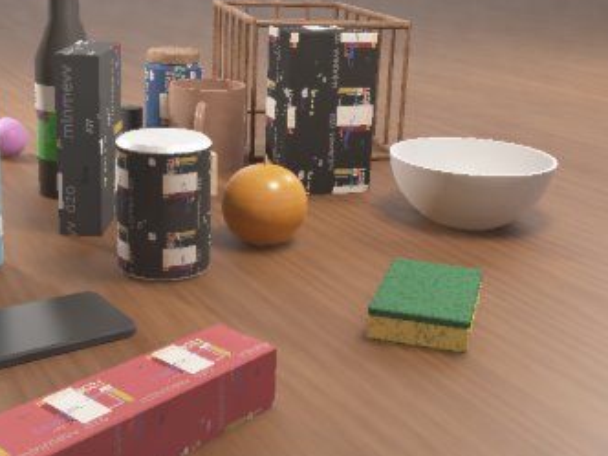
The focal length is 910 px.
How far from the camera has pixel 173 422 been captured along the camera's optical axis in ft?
1.531

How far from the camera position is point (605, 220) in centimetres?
92.8

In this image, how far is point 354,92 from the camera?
0.949m

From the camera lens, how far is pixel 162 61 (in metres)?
1.078

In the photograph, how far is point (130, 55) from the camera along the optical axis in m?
1.972

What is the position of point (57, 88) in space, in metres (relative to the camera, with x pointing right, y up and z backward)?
(-0.210, 0.119, -0.768)

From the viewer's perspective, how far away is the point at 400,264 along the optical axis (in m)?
0.705

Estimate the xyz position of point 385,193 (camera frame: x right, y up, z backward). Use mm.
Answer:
(89, 38, -990)

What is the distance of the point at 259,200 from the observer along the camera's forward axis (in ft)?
2.519

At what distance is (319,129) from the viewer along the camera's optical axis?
0.948 metres

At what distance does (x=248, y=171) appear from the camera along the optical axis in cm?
78.7

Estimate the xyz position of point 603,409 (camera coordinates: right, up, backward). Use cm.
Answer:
(17.9, -10.8, -55.0)

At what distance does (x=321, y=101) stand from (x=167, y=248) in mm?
308
